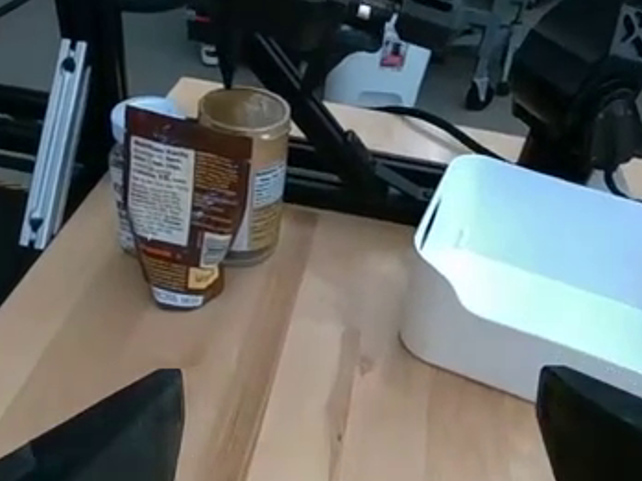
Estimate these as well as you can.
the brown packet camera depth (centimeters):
35
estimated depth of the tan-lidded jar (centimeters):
38
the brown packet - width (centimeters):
7
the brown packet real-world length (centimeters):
12
